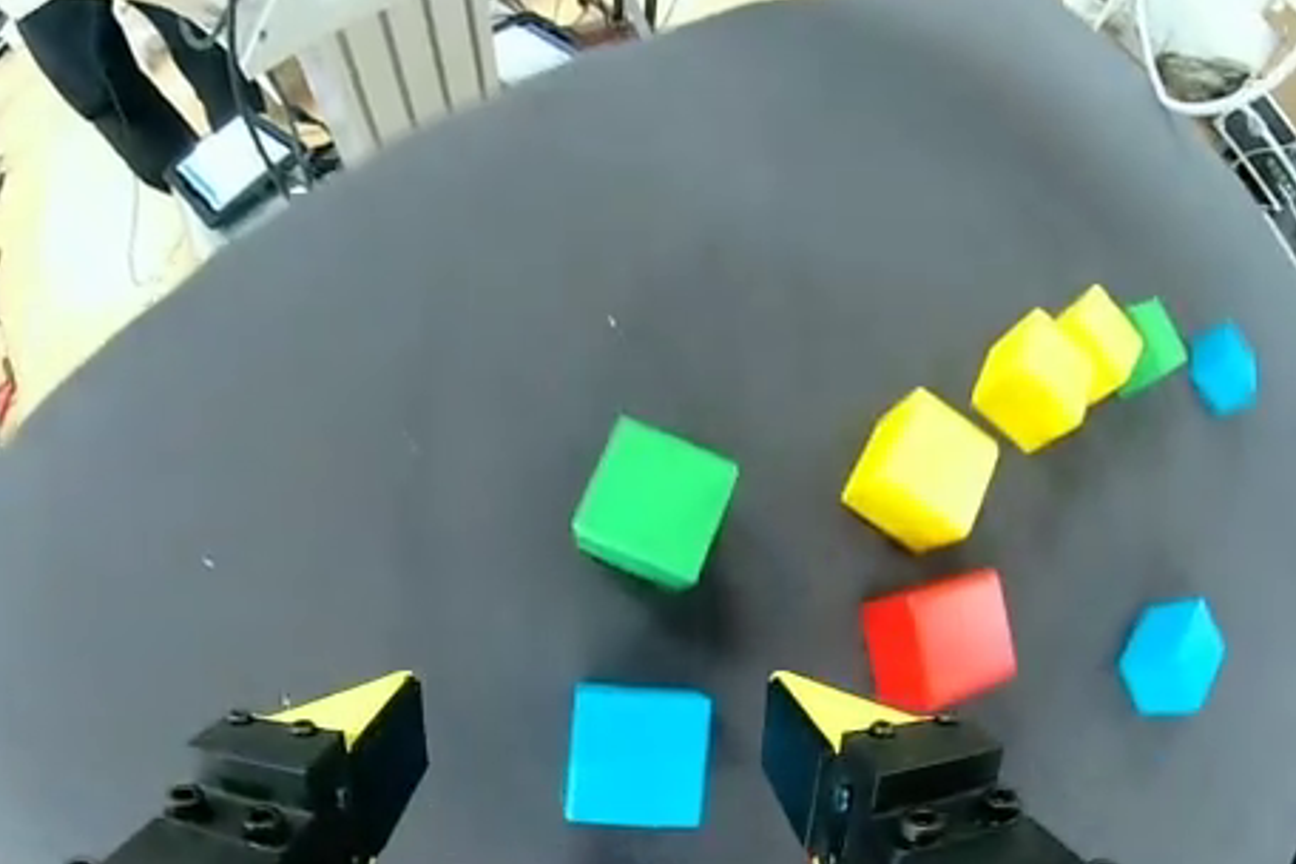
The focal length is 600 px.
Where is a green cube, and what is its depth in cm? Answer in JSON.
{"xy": [657, 501], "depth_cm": 13.4}
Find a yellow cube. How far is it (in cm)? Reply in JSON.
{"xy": [922, 476], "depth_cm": 13.8}
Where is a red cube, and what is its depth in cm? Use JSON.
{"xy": [942, 643], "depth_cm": 12.6}
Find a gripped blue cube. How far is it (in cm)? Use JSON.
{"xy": [638, 765], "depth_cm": 11.6}
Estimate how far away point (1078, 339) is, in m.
0.16
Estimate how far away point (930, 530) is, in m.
0.14
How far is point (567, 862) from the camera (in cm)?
13.4
